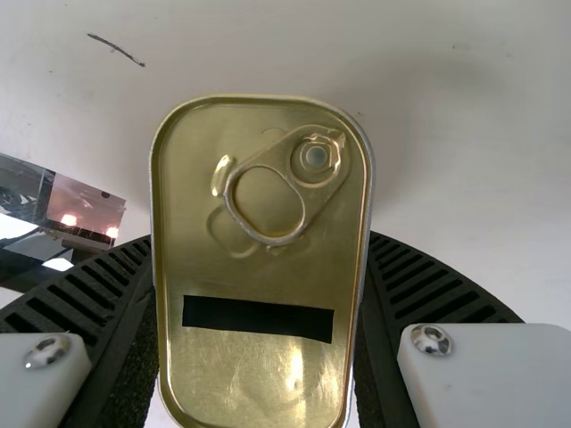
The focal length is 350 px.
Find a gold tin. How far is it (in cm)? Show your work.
Position in the image: (267, 267)
Opposite edges: (153, 261), (366, 261)
Size in pixels = 366 - 153 = 213 px
Physical size ≈ 5.7 cm
Distance = focal length × physical size / size in pixels = 350 × 5.7 / 213 = 9.4 cm
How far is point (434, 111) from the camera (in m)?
0.15
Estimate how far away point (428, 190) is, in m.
0.16
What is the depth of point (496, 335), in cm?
6.8
